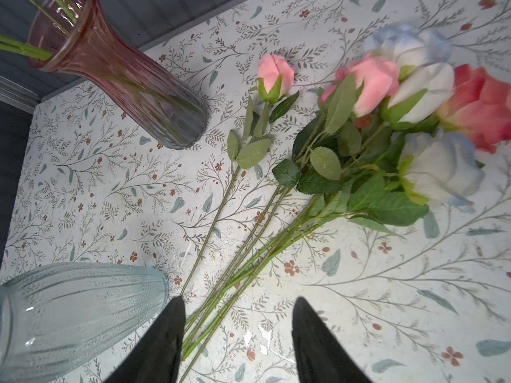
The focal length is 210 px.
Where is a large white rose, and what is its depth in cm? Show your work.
Position in the image: (440, 173)
Opposite edges: (436, 201), (447, 133)
Span in pixels = √((447 − 436)² + (201 − 133)²) = 69 px
True span ≈ 6.0 cm
Depth = focal length × true span / span in pixels = 210 × 6.0 / 69 = 18.3 cm
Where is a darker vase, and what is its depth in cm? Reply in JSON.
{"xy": [161, 102], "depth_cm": 29.6}
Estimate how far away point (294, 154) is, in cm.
30.2
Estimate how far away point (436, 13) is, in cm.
27.4
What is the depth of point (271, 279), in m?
0.287
